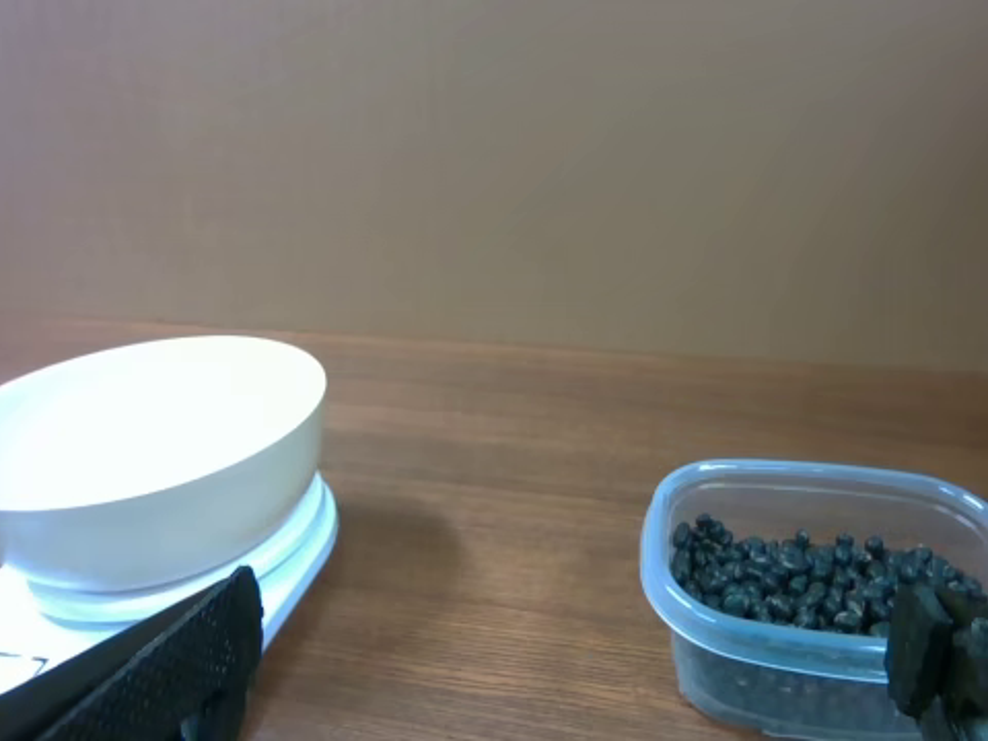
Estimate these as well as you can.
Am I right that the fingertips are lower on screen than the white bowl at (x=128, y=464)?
Yes.
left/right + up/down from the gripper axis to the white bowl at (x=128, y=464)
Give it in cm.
Left by 26 cm and down by 13 cm.
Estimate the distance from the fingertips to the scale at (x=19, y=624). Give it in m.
0.34 m.
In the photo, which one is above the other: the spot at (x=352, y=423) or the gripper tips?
The spot at (x=352, y=423).
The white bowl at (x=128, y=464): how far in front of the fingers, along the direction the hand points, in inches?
10 in.
